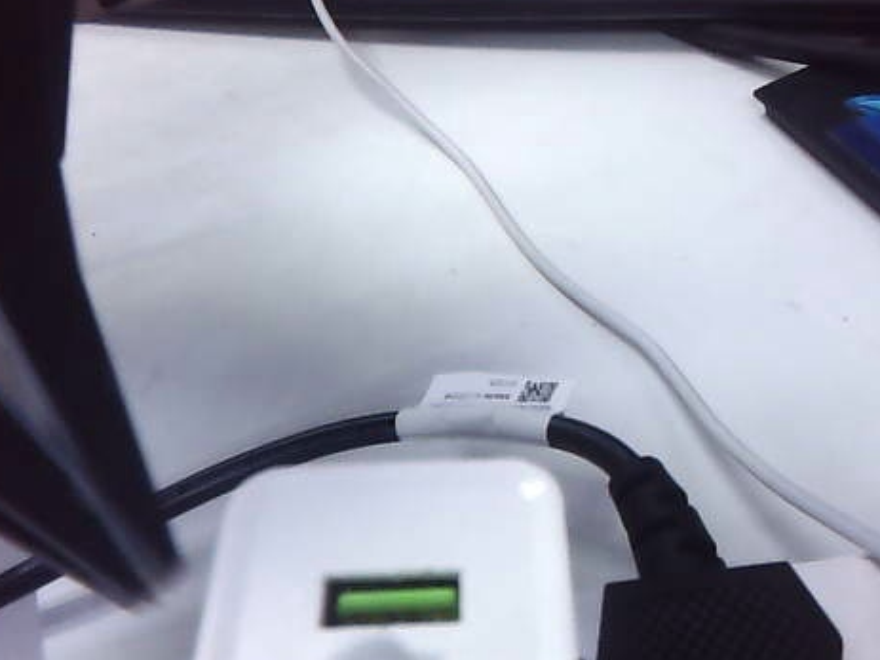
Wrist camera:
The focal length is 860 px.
Query: Judging sizes from this photo as if everything were the same distance away, would you underestimate or overestimate the size of the green port @ (x=390, y=601) relative to the black plug @ (x=709, y=659)?
a: overestimate
b: underestimate
Result: a
Query: From the camera's view, does putting your hand on the right side of the black plug @ (x=709, y=659) and pushing move the black plug @ (x=709, y=659) toward the green port @ (x=390, y=601)?
a: no
b: yes
Result: b
Query: If this image had been mistakenly mirrored left-to-right, on which side of the green port @ (x=390, y=601) would the black plug @ (x=709, y=659) appear, left or right?
a: right
b: left
Result: b
